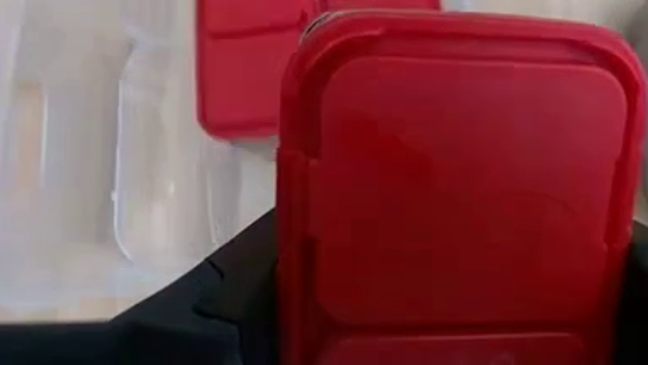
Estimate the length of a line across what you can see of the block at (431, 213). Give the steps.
True span ~ 4.6 cm
Opposite edges: (277, 213), (631, 213)
Span in the image = 631 - 277 = 354 px
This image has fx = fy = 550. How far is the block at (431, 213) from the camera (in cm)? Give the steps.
Distance = focal length * true span / span in the image = 550 * 4.6 / 354 = 7.1 cm
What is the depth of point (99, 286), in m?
0.28
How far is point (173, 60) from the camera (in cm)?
30.4
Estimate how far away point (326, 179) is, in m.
0.07
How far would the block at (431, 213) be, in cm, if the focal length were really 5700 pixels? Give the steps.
Distance = focal length * true span / span in the image = 5700 * 4.6 / 354 = 74.1 cm
